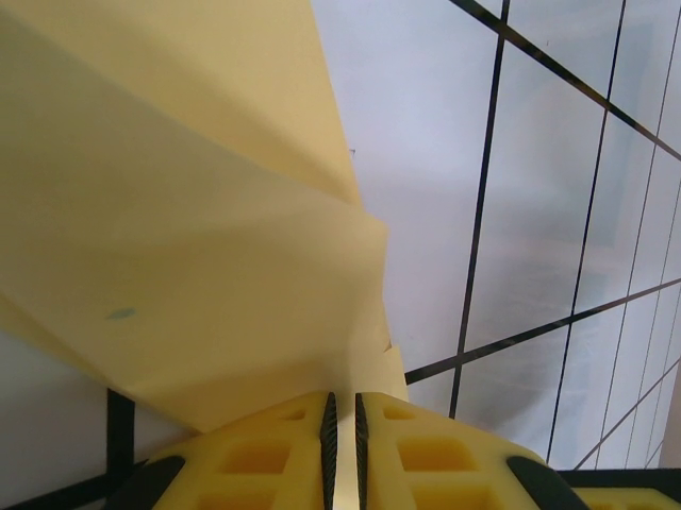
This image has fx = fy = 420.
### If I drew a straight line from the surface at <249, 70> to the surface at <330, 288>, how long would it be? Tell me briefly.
The distance is about 4.4 cm.

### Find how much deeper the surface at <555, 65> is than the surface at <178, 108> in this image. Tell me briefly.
Roughly 8.4 cm.

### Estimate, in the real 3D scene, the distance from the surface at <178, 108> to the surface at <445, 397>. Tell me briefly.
Just about 11.2 cm.

